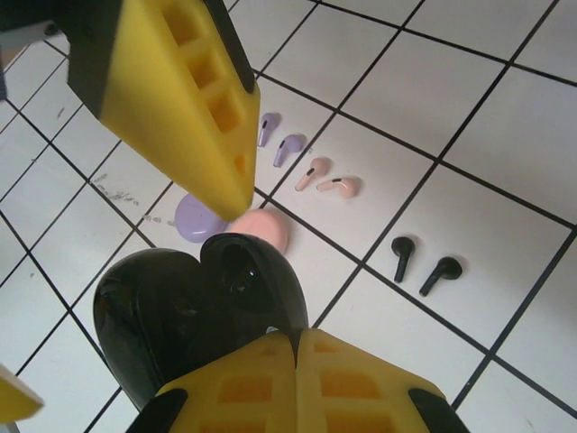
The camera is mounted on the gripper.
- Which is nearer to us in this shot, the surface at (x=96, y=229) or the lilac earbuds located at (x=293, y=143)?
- the lilac earbuds located at (x=293, y=143)
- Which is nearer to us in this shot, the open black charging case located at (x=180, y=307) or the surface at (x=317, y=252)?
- the open black charging case located at (x=180, y=307)
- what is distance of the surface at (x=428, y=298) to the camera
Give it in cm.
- 24.5 centimetres
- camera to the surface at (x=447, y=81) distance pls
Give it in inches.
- 11.6 inches
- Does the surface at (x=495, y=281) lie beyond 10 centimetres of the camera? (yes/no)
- yes
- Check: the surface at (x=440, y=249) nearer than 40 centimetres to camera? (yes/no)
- yes
